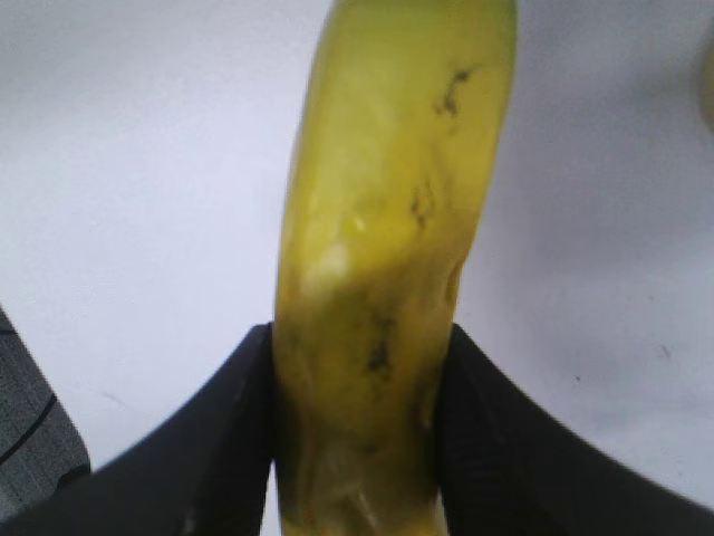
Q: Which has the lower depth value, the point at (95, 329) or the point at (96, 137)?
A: the point at (96, 137)
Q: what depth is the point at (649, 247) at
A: 19.4 centimetres
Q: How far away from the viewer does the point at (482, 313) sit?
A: 20.6 centimetres
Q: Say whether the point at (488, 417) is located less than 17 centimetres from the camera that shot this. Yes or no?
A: yes
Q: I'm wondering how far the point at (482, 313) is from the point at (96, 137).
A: 14.9 centimetres
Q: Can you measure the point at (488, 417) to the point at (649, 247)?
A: 14.2 centimetres
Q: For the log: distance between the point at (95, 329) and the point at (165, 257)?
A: 4.4 centimetres
